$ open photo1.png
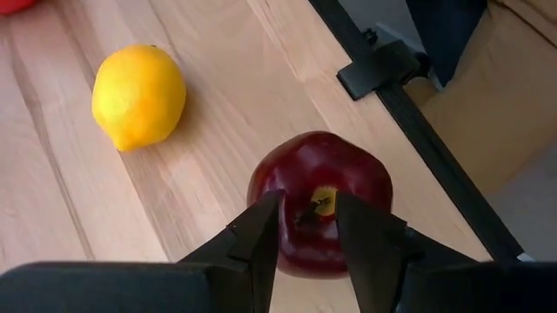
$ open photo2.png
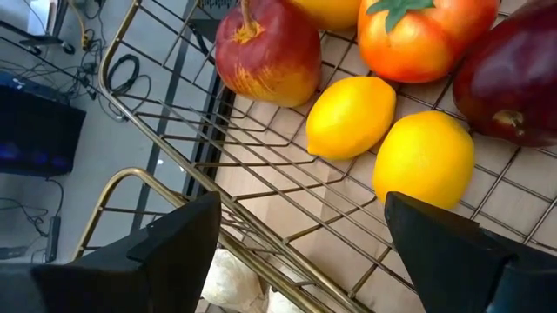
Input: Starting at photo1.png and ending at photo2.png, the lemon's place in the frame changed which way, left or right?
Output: right
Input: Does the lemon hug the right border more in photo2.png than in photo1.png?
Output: yes
